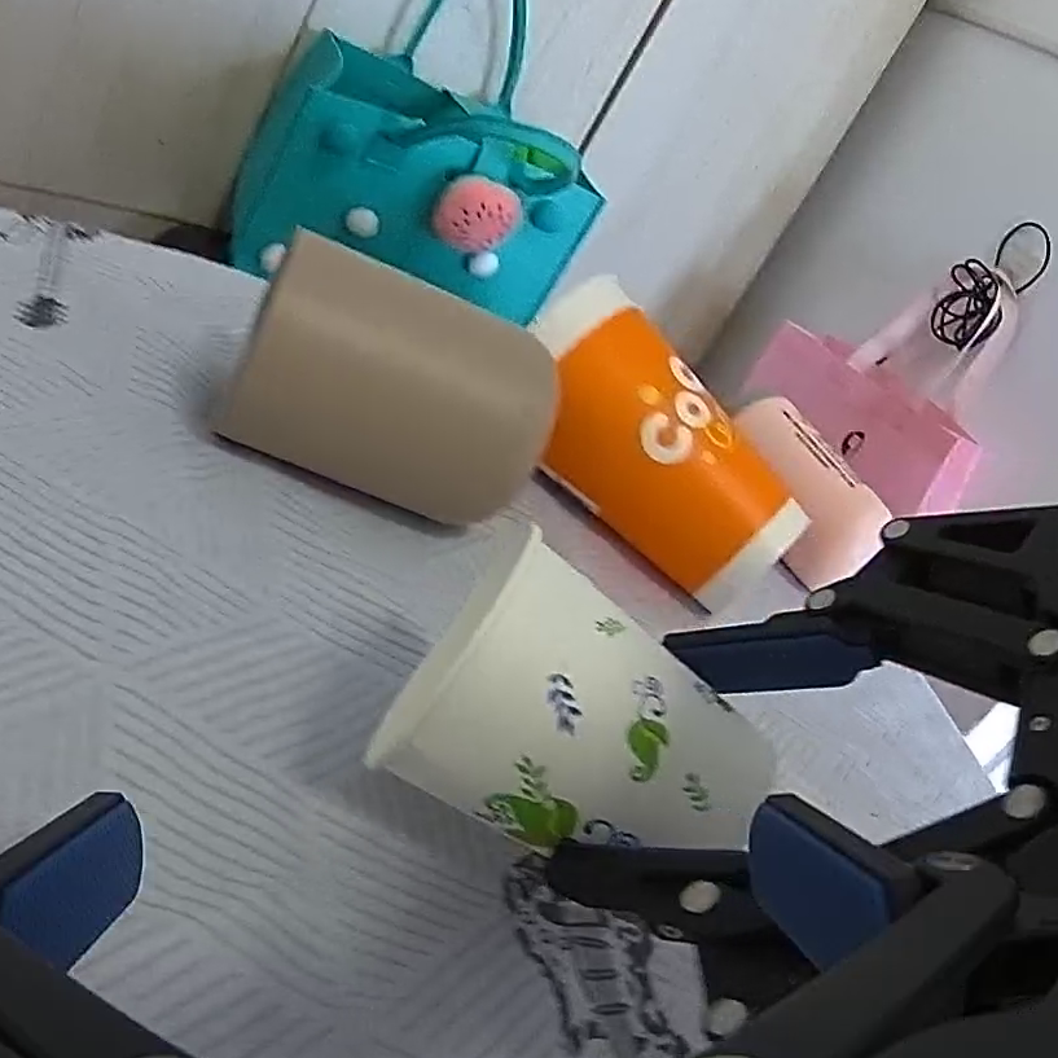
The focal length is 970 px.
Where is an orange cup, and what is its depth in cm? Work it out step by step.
Position in the image: (645, 446)
Edge pixels: (536, 320), (753, 584)
Span in the image = √((753 - 536)² + (584 - 320)²) = 342 px
Actual span ≈ 13.8 cm
Depth = focal length × actual span / span in the image = 970 × 13.8 / 342 = 39.1 cm
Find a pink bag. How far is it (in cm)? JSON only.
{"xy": [904, 440], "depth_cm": 91.4}
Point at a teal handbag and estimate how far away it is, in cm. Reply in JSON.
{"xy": [364, 154], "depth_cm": 72.8}
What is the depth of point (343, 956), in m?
0.200
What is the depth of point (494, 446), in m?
0.319
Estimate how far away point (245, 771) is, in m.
0.228
